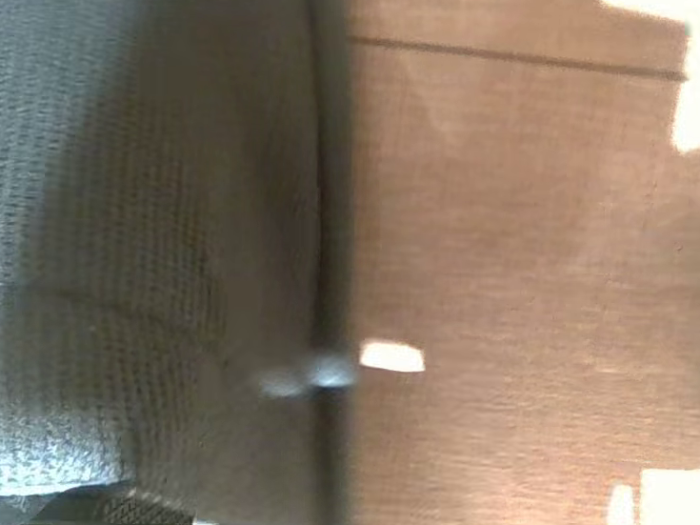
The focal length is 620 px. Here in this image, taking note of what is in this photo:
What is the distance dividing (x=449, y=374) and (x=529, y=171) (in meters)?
0.049

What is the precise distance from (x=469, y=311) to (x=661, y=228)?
0.147 ft

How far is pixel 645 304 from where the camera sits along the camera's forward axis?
125 millimetres

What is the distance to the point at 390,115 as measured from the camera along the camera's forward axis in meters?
0.130

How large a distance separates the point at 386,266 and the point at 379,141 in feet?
0.089

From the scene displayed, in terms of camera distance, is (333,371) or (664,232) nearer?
(664,232)

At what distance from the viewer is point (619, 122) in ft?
0.392

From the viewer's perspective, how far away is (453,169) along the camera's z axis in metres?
0.129

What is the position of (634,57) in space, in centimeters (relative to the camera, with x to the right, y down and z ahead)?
(5.7, -4.1, 11.6)

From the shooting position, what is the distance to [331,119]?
0.133m

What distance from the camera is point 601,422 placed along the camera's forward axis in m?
0.132

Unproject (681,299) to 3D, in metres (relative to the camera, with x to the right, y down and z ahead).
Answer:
(0.071, 0.008, 0.123)

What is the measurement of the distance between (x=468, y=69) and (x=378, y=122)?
2.2 cm

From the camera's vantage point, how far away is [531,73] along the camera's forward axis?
0.122 metres

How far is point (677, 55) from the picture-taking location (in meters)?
0.114

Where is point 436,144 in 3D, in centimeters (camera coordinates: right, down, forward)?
(1.9, -2.5, 12.9)

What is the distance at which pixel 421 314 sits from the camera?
5.40 inches

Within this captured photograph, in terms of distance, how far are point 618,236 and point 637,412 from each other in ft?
0.132

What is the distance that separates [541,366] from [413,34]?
7.6cm

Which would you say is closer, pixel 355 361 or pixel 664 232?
pixel 664 232
